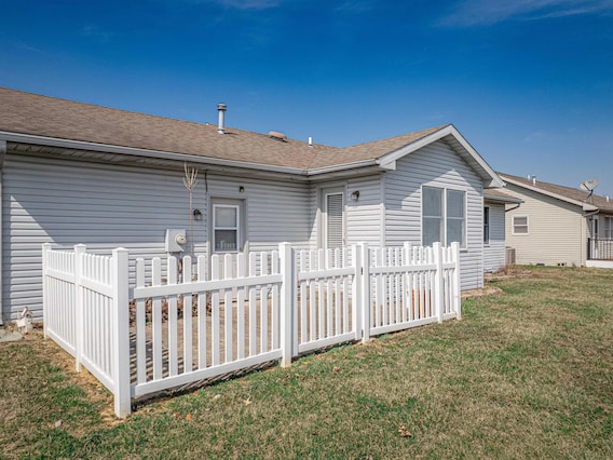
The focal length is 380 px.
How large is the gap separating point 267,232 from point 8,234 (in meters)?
4.92

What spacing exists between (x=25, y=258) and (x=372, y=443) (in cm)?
626

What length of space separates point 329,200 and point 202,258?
6.38 metres

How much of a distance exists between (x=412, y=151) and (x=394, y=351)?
200 inches

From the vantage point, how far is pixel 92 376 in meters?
4.03

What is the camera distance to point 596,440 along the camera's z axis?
2721 millimetres

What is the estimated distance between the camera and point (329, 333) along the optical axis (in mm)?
4839

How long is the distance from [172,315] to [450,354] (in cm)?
334

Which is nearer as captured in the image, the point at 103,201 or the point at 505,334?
the point at 505,334

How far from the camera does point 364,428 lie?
290 centimetres

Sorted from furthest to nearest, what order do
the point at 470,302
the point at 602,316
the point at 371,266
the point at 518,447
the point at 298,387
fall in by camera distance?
the point at 470,302 → the point at 602,316 → the point at 371,266 → the point at 298,387 → the point at 518,447

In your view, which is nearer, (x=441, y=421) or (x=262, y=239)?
(x=441, y=421)

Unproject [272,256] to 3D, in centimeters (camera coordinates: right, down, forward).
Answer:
(-38, 29, 424)

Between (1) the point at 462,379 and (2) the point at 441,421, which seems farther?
(1) the point at 462,379

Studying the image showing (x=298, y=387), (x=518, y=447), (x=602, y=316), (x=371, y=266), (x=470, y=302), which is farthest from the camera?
(x=470, y=302)

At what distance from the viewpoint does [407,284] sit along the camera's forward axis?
5843 millimetres

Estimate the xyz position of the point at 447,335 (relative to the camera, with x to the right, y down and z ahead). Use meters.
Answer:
(2.08, 1.55, 5.60)

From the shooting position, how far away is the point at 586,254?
60.1ft

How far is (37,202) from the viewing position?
6350 millimetres

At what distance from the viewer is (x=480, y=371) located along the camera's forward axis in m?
4.10

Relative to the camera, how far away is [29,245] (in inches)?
247

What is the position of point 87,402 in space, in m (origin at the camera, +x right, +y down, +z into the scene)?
(-1.93, 1.52, 3.38)

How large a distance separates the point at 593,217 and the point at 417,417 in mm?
22004
